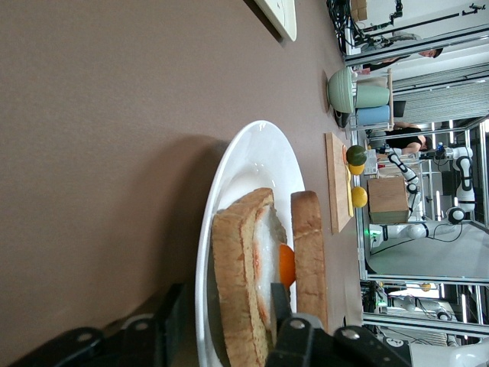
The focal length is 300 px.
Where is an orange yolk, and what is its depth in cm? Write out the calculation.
Pixel: (287, 259)
Endpoints: (287, 245), (287, 287)
Size in pixels = 287 - 245 = 42 px
True size ≈ 3.0 cm
Depth = focal length × true size / size in pixels = 300 × 3.0 / 42 = 21.4 cm
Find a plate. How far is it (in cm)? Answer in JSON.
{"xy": [258, 158], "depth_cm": 24.6}
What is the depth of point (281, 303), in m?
0.136
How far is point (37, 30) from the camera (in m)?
0.105
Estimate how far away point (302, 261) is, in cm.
19.0
